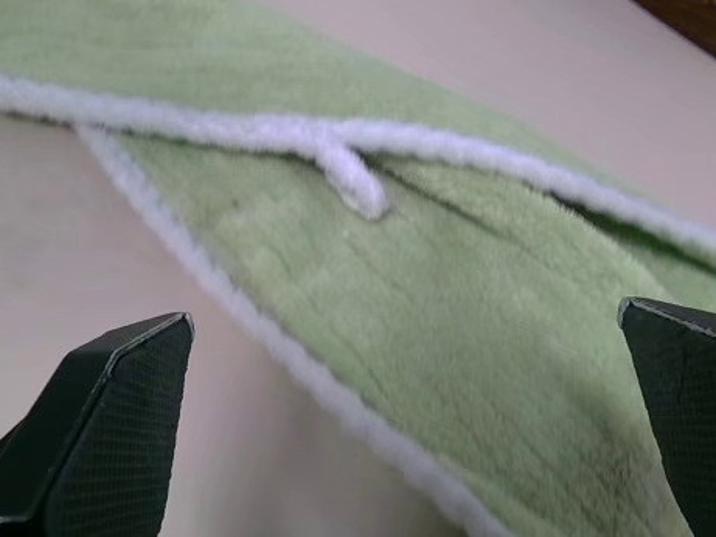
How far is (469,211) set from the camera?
181 mm

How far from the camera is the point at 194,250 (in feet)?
0.559

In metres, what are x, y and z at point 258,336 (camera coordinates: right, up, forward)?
(-0.025, -0.017, 0.156)

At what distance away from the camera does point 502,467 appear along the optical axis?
138mm

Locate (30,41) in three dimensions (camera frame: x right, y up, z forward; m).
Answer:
(-0.108, 0.075, 0.202)

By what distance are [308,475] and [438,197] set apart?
0.091 meters

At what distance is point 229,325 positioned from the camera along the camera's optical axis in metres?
0.157

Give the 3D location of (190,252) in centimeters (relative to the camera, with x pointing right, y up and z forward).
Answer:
(-4.7, 0.4, 17.0)

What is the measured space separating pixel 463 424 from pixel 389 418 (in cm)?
1.8

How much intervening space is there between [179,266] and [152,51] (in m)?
0.083

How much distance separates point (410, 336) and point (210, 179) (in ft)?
0.250

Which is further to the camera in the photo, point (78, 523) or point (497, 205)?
point (497, 205)

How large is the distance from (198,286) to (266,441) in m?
0.048

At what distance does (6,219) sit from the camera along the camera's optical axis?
0.548 feet

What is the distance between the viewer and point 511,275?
0.171 meters

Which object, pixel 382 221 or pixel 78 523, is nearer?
pixel 78 523

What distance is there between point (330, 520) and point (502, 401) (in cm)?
5.0

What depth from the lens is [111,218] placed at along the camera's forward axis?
0.174m

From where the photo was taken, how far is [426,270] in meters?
0.171

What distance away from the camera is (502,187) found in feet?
0.596

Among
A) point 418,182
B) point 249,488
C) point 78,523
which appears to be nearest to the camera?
point 78,523

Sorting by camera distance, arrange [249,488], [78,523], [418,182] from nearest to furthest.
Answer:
[78,523], [249,488], [418,182]
